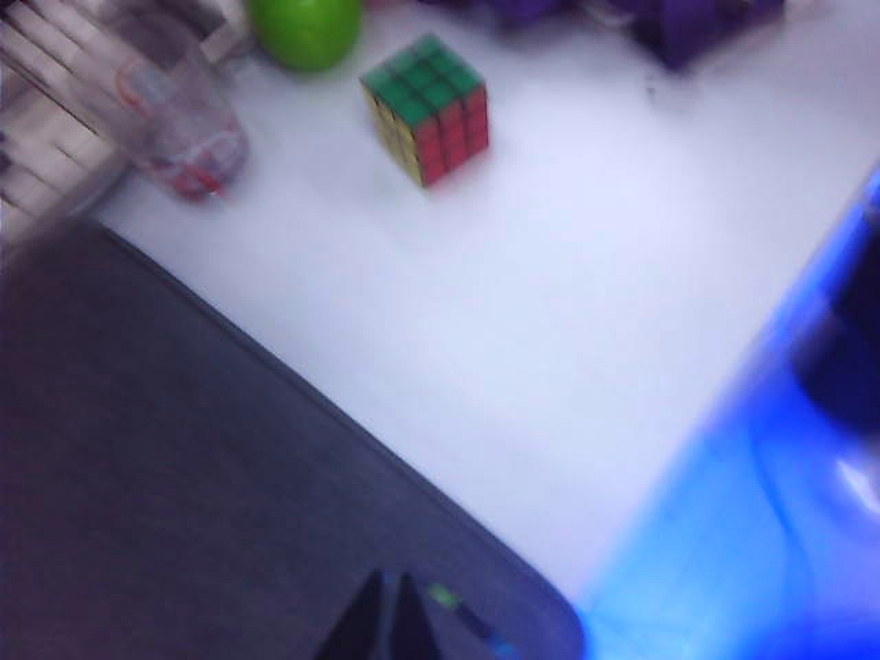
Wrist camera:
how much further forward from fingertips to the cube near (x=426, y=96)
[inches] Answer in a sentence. Ignoring sideways offset, the cube near (x=426, y=96) is ahead of the fingertips along the gripper's pointing direction by 13.1in.
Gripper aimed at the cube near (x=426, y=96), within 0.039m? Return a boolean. true
